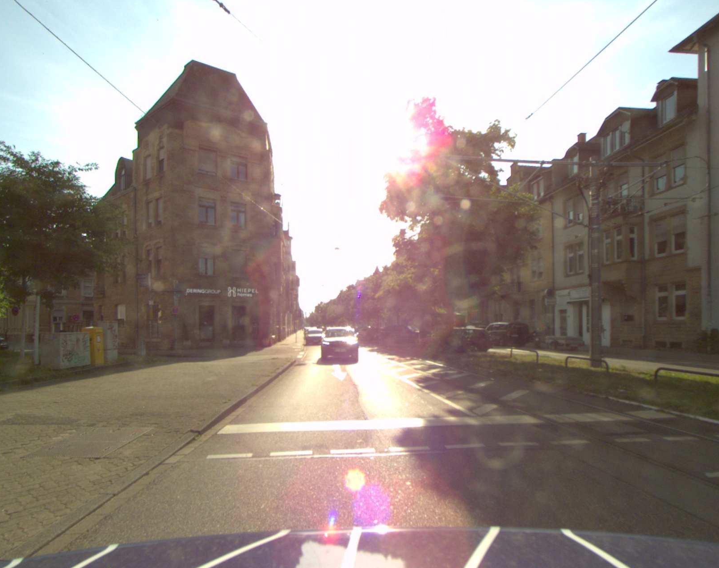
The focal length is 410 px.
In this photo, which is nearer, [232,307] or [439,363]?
[439,363]

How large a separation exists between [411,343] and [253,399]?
24.4 meters

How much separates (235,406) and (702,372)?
1569 centimetres

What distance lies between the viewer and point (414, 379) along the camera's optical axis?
12.6 m

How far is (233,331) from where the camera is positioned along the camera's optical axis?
2918 cm

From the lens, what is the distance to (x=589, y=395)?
29.5ft

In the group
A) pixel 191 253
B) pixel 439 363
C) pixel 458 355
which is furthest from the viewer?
pixel 191 253

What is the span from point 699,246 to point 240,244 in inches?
1074

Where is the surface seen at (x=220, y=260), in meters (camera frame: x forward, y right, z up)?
(29.15, -9.93, 1.54)

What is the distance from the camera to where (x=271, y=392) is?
995 centimetres

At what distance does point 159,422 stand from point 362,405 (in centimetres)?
384

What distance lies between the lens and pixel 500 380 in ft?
38.9

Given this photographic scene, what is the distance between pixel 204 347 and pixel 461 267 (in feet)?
60.3

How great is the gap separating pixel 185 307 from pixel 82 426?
2253 centimetres

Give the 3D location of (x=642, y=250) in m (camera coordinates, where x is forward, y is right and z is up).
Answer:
(23.91, 16.38, 1.84)

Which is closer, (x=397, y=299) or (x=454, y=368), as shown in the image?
(x=454, y=368)

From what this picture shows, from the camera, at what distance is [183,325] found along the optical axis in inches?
1076

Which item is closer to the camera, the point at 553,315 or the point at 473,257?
the point at 473,257

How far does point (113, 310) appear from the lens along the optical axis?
33.4m

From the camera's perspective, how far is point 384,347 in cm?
3194

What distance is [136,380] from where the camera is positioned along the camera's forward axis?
440 inches

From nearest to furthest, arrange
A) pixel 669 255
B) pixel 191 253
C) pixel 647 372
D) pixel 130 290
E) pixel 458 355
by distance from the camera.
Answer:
pixel 647 372, pixel 458 355, pixel 669 255, pixel 191 253, pixel 130 290

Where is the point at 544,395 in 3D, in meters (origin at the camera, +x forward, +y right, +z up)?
(9.40, 4.37, -2.64)
